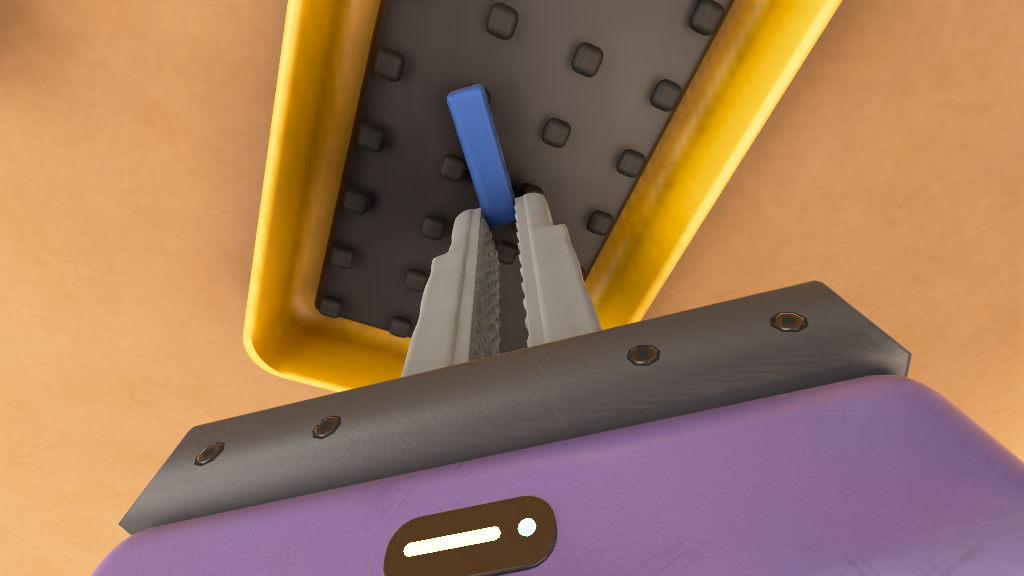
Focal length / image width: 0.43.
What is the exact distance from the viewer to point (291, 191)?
17.5 centimetres

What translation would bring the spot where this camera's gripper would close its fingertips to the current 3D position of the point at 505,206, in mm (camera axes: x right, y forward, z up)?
(0, -10, 8)

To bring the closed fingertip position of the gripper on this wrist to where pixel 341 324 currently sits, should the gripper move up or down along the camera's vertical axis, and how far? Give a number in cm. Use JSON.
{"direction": "down", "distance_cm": 4.1}

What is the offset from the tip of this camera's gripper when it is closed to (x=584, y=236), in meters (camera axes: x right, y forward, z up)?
(0.033, 0.016, -0.001)

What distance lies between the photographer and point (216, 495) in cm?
6.7

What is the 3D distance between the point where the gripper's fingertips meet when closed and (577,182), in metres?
0.035

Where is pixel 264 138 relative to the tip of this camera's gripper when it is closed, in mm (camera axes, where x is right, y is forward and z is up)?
(-97, 1, 37)

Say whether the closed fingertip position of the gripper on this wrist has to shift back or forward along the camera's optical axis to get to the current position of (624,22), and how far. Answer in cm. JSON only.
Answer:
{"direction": "back", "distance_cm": 2.4}

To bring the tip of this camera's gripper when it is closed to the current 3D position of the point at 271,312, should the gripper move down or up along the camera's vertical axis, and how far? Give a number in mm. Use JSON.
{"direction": "down", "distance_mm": 34}

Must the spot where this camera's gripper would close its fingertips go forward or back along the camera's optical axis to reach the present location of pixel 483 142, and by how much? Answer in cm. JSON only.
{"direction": "back", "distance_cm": 2.2}

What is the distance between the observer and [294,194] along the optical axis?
180 mm

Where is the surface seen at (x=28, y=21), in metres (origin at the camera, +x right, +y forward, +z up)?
(-0.170, 0.164, 0.094)

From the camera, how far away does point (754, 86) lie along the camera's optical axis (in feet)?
0.516

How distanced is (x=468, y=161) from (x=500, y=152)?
0.012 metres

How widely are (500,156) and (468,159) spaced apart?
11mm

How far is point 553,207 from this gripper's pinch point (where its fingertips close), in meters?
0.024

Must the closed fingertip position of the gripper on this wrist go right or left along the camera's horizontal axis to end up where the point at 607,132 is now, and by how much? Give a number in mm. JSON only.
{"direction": "right", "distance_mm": 39}

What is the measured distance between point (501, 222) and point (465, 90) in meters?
0.048

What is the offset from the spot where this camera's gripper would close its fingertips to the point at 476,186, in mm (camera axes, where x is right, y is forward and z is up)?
(-11, -14, 14)

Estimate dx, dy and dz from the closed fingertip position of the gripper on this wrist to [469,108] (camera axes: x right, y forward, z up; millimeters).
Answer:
(-12, -27, 38)
